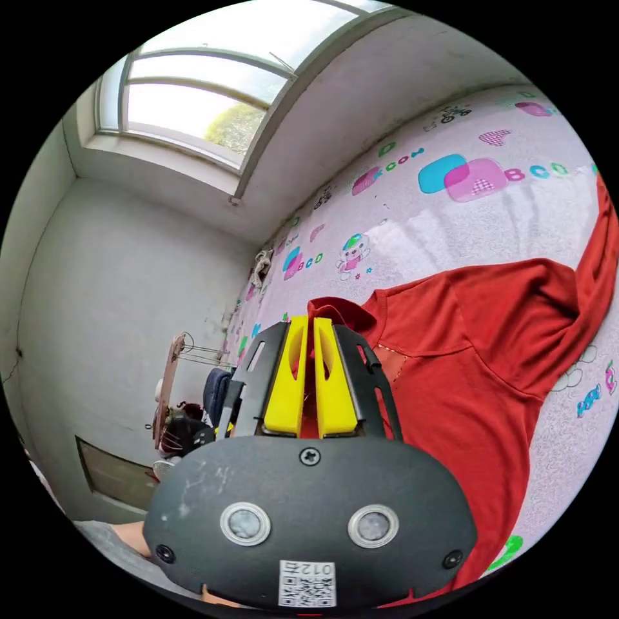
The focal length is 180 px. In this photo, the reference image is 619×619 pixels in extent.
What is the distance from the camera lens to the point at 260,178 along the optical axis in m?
1.204

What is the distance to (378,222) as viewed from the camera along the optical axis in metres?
0.541

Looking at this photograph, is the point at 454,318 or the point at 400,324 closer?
the point at 454,318

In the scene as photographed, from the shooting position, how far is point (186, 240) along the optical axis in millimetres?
1789

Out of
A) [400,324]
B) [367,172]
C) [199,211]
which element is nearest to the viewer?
[400,324]

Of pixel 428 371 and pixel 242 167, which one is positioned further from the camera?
pixel 242 167

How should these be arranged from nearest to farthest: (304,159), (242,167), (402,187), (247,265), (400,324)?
1. (400,324)
2. (402,187)
3. (304,159)
4. (242,167)
5. (247,265)

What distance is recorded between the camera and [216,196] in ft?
4.768

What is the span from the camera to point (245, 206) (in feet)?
5.045

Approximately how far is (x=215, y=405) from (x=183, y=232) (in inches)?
79.87

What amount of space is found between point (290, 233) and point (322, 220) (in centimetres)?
51.8

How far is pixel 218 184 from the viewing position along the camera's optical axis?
1338 mm

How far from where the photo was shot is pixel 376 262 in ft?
1.616

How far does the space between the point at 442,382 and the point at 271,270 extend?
1.382 m

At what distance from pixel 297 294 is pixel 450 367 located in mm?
698

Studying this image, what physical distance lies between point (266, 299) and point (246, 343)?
344 mm

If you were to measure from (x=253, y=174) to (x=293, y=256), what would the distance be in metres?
0.859

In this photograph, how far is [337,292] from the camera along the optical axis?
23.45 inches

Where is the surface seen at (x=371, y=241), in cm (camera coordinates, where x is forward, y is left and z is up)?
(54.0, -20.2, 23.8)

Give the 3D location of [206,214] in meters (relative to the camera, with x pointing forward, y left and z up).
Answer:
(1.743, 1.220, 1.186)

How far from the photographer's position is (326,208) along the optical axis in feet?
3.188

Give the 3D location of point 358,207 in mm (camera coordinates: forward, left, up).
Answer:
(676, -210, 454)

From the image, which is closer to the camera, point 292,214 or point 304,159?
point 304,159
